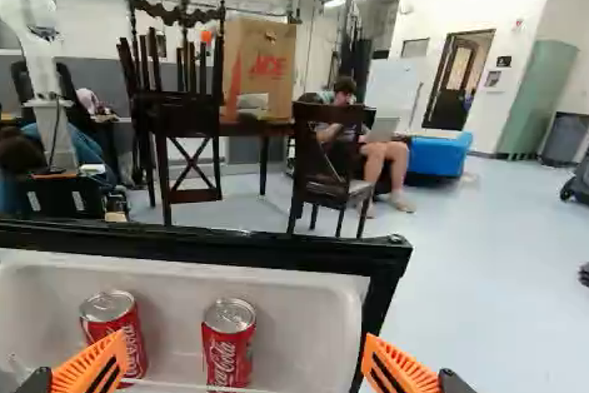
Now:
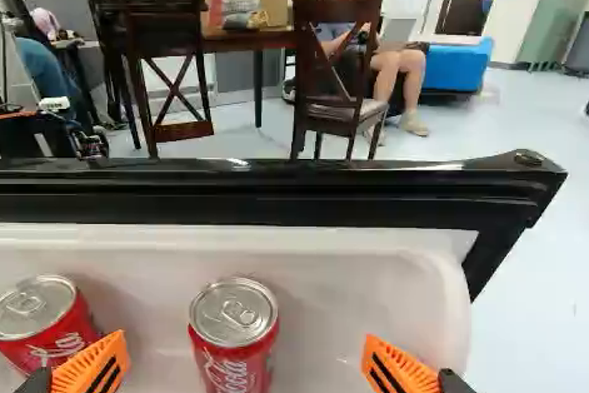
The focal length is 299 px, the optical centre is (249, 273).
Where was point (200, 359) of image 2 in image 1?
[206, 345]
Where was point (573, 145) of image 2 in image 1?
[547, 227]
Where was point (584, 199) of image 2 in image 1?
[559, 275]
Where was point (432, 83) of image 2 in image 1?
[415, 168]
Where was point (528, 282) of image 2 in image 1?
[503, 347]
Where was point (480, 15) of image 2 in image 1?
[463, 113]
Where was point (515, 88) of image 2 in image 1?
[494, 174]
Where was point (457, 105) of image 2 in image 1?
[440, 187]
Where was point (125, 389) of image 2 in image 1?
[149, 376]
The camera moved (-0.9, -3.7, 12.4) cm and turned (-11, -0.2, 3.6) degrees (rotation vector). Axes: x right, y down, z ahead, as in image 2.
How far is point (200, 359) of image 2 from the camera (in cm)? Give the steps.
Match in image 1: (206, 345)
Lens distortion: small
With the camera's turn undone = (206, 345) rotated by (11, 0.2, -3.6) degrees = (211, 289)
Parallax in y = 289 - 359 = -70 px
Pixels from centre = 289 - 273 = 16 px
Depth = (focal length * move down - pixels from centre * move ahead) / parallax = (299 * (-3.7) - 16 * 12.4) / (-70) = (-1106.3 - 198.4) / (-70) = -1304.7 / (-70) = 18.6 cm
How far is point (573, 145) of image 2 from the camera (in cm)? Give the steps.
Match in image 1: (547, 227)
Lens distortion: too large to triangulate
Depth: about 238.4 cm
